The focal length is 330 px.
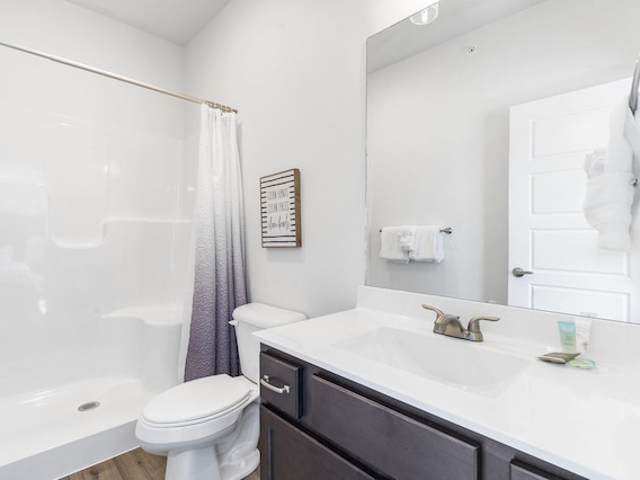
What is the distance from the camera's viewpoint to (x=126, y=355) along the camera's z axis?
7.20ft

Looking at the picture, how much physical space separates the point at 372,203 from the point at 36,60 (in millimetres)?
2336

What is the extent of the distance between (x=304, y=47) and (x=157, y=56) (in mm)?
1635

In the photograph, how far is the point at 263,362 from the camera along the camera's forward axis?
103 cm

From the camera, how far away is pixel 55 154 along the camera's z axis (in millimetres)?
2046

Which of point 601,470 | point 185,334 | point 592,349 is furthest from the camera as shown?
point 185,334

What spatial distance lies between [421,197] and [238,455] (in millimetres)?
1477

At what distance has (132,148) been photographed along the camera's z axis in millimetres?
2364

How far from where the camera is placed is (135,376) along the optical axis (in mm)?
2189

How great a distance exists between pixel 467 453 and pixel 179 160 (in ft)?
8.82

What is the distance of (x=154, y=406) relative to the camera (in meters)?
1.35

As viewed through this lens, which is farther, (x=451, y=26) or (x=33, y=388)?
(x=33, y=388)

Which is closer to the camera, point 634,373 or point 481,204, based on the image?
point 634,373

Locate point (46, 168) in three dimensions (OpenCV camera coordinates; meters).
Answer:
(-1.72, -0.45, 2.01)

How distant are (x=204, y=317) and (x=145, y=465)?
75cm

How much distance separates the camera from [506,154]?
106 cm

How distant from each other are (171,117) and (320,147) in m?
1.72

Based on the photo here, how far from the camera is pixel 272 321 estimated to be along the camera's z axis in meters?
1.51

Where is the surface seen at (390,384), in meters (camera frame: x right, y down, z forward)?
(0.15, 0.30, 0.69)

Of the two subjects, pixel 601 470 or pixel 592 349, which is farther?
pixel 592 349

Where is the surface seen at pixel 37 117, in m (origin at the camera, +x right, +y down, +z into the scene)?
(-1.77, -0.76, 2.00)

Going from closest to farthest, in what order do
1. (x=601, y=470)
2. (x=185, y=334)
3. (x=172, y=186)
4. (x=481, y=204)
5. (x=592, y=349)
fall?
(x=601, y=470) → (x=592, y=349) → (x=481, y=204) → (x=185, y=334) → (x=172, y=186)

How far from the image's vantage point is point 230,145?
1.97 meters
